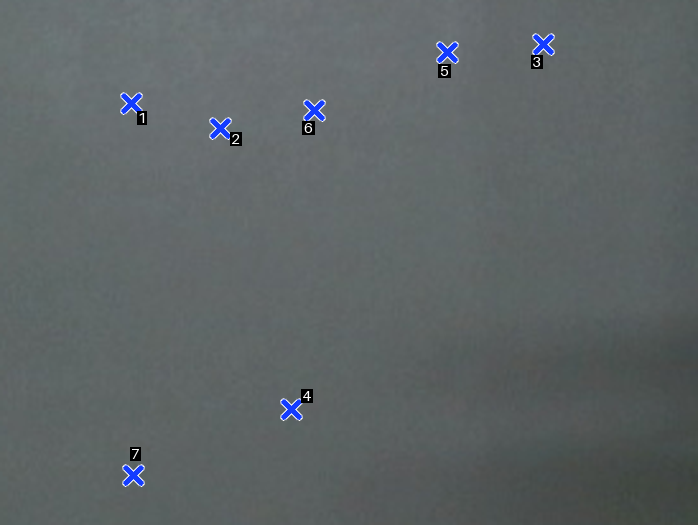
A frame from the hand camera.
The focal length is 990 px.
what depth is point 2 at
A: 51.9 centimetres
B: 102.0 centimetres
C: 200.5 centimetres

A

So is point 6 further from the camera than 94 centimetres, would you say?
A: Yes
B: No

B

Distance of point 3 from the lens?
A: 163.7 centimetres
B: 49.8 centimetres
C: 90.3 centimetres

B

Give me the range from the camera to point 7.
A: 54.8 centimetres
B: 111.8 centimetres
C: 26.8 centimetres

A

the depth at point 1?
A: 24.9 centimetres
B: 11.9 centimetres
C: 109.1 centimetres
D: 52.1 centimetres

D

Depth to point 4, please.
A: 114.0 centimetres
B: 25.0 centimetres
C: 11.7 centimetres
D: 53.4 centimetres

D

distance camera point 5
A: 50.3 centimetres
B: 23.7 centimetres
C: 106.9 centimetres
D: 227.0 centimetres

A

